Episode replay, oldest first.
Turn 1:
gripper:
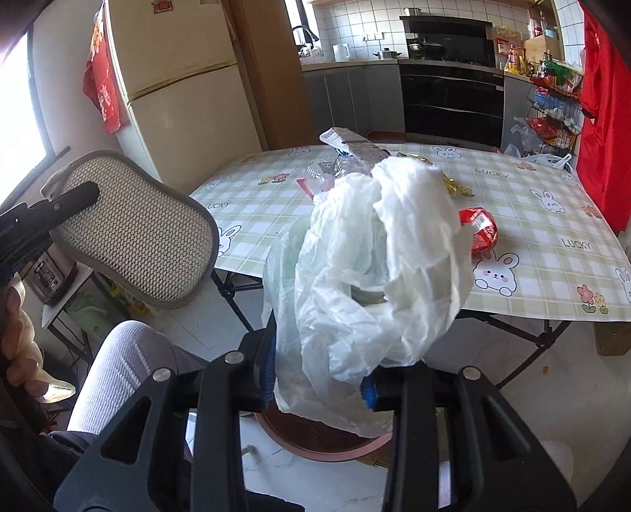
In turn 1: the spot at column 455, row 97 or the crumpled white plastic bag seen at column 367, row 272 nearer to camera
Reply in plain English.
The closer one is the crumpled white plastic bag seen at column 367, row 272.

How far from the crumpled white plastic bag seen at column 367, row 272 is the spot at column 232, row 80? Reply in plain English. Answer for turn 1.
I'd say 1027 millimetres.

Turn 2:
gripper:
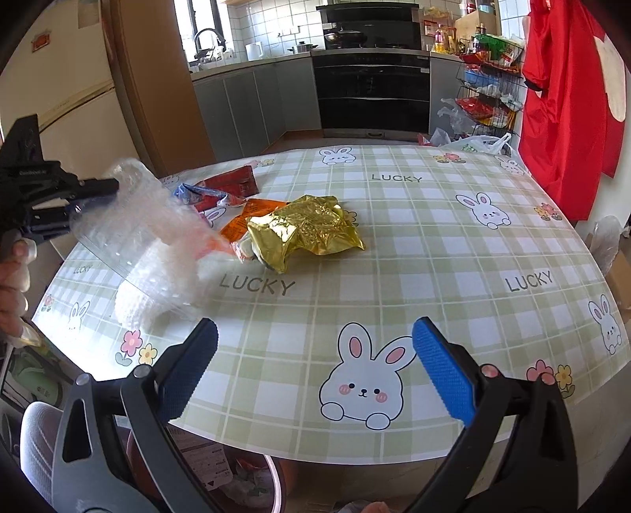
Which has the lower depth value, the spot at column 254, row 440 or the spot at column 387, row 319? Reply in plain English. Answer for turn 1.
The spot at column 387, row 319 is the nearer one.

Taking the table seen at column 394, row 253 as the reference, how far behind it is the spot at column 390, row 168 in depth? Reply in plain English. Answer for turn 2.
154 millimetres, approximately.

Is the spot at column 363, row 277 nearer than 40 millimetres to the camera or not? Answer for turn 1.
No.

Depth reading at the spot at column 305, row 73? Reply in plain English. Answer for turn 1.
The camera is 1121 millimetres from the spot at column 305, row 73.

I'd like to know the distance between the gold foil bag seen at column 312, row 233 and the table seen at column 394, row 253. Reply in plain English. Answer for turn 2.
They're about 102 millimetres apart.

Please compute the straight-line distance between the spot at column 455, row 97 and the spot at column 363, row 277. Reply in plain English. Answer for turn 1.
Around 2221 millimetres, point to point.

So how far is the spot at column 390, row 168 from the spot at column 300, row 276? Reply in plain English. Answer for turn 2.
The distance is about 298 millimetres.

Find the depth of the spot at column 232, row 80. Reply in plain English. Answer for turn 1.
The camera is 747 millimetres from the spot at column 232, row 80.

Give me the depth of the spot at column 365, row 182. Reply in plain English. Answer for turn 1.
The spot at column 365, row 182 sits about 85 millimetres away.

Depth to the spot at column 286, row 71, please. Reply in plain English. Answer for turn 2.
The depth is 1583 millimetres.

